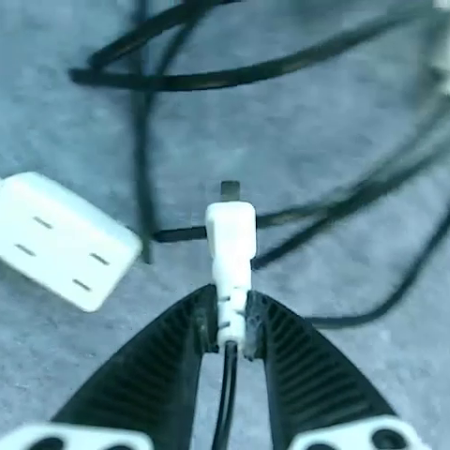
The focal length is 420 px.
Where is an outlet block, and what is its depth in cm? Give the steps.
Position in the image: (56, 239)
Edges: (9, 266), (60, 185)
Span in the image = sqrt((60 - 9)**2 + (266 - 185)**2) = 96 px
Real span ~ 3.3 cm
Depth = focal length * real span / span in the image = 420 * 3.3 / 96 = 14.4 cm
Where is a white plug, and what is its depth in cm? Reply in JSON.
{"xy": [231, 244], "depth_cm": 12.9}
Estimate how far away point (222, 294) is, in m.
0.128
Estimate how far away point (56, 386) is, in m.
0.177
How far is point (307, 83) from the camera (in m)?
0.157
